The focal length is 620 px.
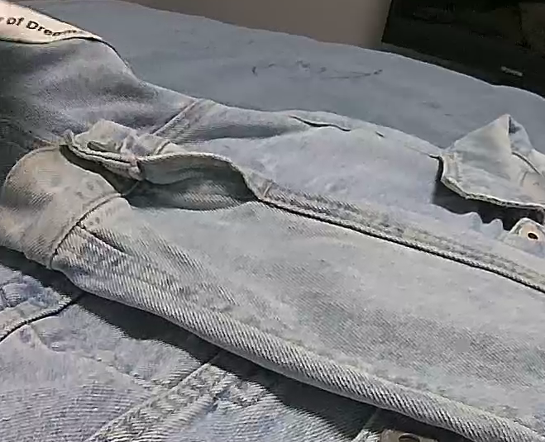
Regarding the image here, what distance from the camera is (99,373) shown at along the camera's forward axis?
0.177 metres

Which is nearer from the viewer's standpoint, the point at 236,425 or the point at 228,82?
the point at 236,425

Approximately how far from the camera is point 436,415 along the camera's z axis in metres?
0.181

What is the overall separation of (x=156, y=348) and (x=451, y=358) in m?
0.105

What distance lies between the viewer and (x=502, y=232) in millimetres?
336

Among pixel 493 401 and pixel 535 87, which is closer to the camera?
pixel 493 401

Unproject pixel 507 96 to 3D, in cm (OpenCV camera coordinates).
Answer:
(29.1, -17.1, 75.1)

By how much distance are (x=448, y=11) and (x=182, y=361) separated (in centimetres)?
160.2

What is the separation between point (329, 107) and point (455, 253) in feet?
0.975

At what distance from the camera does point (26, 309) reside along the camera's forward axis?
208 millimetres

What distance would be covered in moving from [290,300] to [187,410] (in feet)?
0.247

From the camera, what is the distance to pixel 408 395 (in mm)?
188

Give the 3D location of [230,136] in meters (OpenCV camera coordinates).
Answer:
(-0.027, -0.053, 0.384)

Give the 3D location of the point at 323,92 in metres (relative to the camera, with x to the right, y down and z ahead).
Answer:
(0.045, -0.123, 0.584)

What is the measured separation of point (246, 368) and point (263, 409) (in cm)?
2.2

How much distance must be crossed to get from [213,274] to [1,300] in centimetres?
8.4

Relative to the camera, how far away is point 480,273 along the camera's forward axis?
0.259m

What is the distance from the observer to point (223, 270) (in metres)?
0.249

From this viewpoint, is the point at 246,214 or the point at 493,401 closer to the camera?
the point at 493,401

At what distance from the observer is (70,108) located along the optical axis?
0.360 metres

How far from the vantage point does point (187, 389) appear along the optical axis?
0.600 ft

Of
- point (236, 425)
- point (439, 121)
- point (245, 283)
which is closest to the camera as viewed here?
point (236, 425)

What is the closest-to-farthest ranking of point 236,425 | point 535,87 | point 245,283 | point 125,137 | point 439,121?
point 236,425, point 245,283, point 125,137, point 439,121, point 535,87
